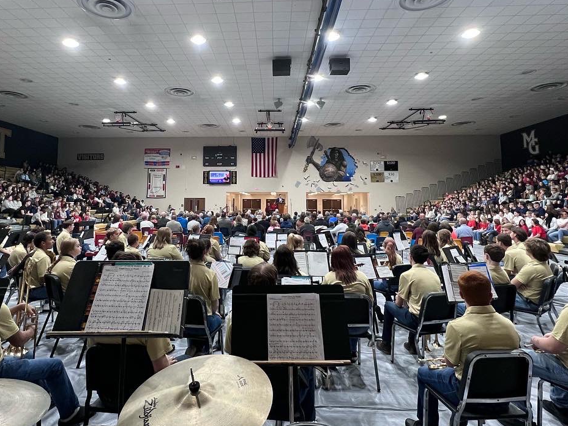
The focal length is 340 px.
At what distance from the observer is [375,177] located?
18.4 metres

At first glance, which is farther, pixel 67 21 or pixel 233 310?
pixel 67 21

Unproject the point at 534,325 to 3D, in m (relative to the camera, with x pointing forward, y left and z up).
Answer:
(4.97, -3.26, -1.42)

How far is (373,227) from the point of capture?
1119 centimetres

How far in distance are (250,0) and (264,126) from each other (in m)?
9.23

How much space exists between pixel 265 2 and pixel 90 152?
16395 millimetres

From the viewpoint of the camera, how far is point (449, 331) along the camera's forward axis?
7.65 feet

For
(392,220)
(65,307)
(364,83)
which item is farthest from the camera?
(392,220)

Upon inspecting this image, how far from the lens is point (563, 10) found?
246 inches

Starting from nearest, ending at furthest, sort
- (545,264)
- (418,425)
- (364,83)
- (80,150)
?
(418,425) → (545,264) → (364,83) → (80,150)

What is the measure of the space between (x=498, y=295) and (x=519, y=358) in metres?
2.16

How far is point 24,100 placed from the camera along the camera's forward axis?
36.2 feet

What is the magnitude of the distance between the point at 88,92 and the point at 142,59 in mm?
3795

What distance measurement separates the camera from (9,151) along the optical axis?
48.6 ft

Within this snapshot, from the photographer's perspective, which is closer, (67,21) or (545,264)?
(545,264)

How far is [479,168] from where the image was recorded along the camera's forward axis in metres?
19.0

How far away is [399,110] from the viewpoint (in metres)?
13.1

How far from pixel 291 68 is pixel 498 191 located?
12.5 m

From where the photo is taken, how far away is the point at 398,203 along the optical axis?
1862 centimetres

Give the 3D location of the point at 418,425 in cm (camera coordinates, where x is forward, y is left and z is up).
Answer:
(276, -95, -151)

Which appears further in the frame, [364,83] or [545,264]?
[364,83]

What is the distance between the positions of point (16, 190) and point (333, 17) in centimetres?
1412

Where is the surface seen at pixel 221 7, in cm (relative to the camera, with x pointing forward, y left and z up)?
(555, 109, 360)
